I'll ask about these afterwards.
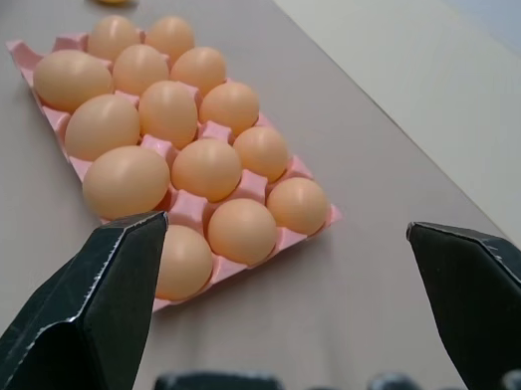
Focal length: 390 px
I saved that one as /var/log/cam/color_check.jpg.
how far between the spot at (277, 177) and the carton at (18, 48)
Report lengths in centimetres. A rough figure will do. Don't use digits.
twenty-one centimetres
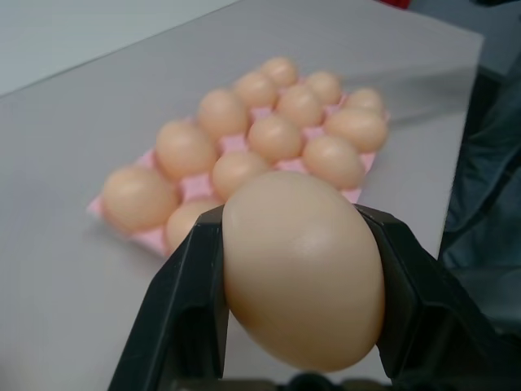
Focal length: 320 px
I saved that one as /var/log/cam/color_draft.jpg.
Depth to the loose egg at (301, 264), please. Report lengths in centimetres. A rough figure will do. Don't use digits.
seven centimetres
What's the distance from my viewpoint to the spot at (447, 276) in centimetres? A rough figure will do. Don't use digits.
six centimetres
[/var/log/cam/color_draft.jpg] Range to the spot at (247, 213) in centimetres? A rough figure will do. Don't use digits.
seven centimetres
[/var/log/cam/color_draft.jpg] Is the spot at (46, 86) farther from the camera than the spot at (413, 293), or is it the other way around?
the spot at (46, 86)
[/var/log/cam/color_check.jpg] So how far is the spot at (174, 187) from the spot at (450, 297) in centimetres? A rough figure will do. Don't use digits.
nineteen centimetres
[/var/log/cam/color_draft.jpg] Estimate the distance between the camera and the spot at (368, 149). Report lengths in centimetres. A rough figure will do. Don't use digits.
twenty-three centimetres
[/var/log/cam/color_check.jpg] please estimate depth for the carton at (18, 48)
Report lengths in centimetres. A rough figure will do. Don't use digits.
twenty-eight centimetres
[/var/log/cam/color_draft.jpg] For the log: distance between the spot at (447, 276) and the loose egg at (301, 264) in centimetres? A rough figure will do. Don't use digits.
three centimetres
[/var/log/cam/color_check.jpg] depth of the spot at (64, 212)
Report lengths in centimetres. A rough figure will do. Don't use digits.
twenty-four centimetres
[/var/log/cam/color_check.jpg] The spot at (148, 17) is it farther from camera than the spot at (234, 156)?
yep
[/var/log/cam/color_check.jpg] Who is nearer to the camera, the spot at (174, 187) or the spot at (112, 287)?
the spot at (112, 287)
